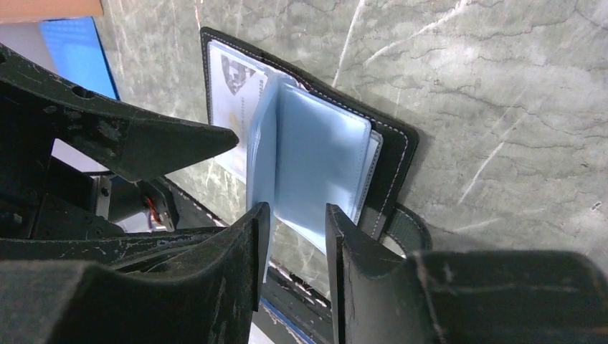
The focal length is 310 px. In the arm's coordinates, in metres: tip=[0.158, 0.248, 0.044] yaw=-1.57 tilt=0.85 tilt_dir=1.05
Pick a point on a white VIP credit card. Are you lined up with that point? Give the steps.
White VIP credit card: pixel (239, 78)
Going straight down, the gripper lands at: (336, 187)
Offset right in the image ≈ -0.076 m
Offset up in the image ≈ 0.047 m
Image right, in the arm's axes = (cos(yaw), sin(yaw)) = (cos(-1.57), sin(-1.57)) = (0.001, -1.000)
Image up, in the arm's axes = (-sin(yaw), cos(yaw)) = (1.000, 0.001)
Move = offset right · image right + offset up · image up = -0.076 · (0.001, -1.000) + 0.047 · (1.000, 0.001) = (0.047, 0.076) m
Goal = tip + move = (0.158, 0.248) + (0.047, 0.076) = (0.205, 0.324) m
Length of the move = √(0.047² + 0.076²) = 0.089 m
Lined up (within 0.02 m)? 0.089 ≥ 0.02, so no
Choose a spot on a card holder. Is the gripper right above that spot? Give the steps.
Card holder: pixel (330, 150)
Going straight down, the gripper lands at: (336, 187)
Offset right in the image ≈ -0.005 m
Offset up in the image ≈ 0.020 m
Image right, in the arm's axes = (cos(yaw), sin(yaw)) = (cos(-1.57), sin(-1.57)) = (0.001, -1.000)
Image up, in the arm's axes = (-sin(yaw), cos(yaw)) = (1.000, 0.001)
Move = offset right · image right + offset up · image up = -0.005 · (0.001, -1.000) + 0.020 · (1.000, 0.001) = (0.020, 0.005) m
Goal = tip + move = (0.158, 0.248) + (0.020, 0.005) = (0.178, 0.253) m
Length of the move = √(0.020² + 0.005²) = 0.021 m
Lined up (within 0.02 m)? 0.021 ≥ 0.02, so no
